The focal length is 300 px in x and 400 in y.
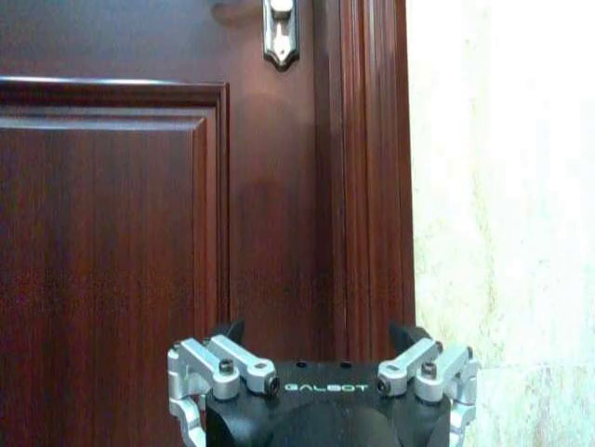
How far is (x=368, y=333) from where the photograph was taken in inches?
11.45

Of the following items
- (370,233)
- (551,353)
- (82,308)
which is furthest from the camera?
(82,308)

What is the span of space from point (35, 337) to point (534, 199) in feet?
1.902

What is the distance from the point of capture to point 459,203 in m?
0.315

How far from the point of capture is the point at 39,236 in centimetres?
36.1

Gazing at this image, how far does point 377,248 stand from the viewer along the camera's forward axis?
0.954 feet

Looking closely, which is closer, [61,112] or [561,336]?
[561,336]

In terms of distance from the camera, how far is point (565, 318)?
0.322m

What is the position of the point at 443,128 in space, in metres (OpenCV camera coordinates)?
(0.150, -0.079, 0.317)

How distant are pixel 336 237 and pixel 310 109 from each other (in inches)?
6.14

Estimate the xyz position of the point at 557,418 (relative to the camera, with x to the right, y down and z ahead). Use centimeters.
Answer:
(26.9, 15.0, 31.7)

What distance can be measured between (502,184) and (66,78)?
0.512 m

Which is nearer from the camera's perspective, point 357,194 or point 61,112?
point 357,194

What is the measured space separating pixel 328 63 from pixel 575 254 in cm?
31.2

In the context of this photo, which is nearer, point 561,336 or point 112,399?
point 561,336

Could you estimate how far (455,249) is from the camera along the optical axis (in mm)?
314

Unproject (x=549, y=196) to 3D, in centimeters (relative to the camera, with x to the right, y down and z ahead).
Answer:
(26.9, -2.6, 32.5)

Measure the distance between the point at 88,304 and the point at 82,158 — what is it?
0.134 meters

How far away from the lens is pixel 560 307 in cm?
32.2

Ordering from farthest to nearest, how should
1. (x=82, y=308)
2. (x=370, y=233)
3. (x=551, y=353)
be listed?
(x=82, y=308)
(x=551, y=353)
(x=370, y=233)

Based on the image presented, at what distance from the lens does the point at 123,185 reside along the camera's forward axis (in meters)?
0.373

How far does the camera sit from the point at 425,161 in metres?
0.314

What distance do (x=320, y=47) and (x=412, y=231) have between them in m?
0.206
